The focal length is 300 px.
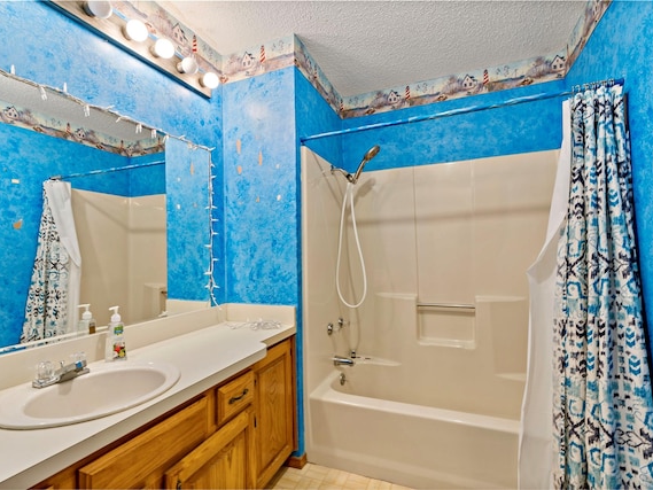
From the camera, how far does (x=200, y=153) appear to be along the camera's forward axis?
1868 mm

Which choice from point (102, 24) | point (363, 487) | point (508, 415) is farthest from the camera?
point (508, 415)

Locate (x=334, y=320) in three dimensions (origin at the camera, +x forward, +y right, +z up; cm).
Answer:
(218, 6, -55)

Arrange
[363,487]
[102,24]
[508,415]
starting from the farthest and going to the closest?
[508,415] → [363,487] → [102,24]

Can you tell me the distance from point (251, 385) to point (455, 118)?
230 cm

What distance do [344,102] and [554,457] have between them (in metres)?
2.67

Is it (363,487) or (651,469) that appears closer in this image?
(651,469)

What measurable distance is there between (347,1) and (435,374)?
239 cm

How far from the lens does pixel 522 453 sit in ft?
4.09

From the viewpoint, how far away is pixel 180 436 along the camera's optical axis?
971mm

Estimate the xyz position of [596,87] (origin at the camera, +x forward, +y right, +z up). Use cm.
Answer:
(117, 107, 62)

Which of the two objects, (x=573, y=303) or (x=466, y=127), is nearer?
(x=573, y=303)

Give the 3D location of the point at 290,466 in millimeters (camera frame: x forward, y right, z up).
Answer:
(1748, -208, -1299)

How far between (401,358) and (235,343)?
1.35 metres

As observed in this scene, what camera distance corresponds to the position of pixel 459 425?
1470mm

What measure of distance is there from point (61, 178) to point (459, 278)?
2303 millimetres

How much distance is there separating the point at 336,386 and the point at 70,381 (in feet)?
5.07

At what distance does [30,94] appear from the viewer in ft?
3.61

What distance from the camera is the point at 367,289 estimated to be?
8.07ft

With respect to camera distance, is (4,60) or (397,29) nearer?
(4,60)

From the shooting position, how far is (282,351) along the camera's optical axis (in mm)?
1636

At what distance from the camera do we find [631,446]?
0.97m

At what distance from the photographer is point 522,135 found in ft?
7.07
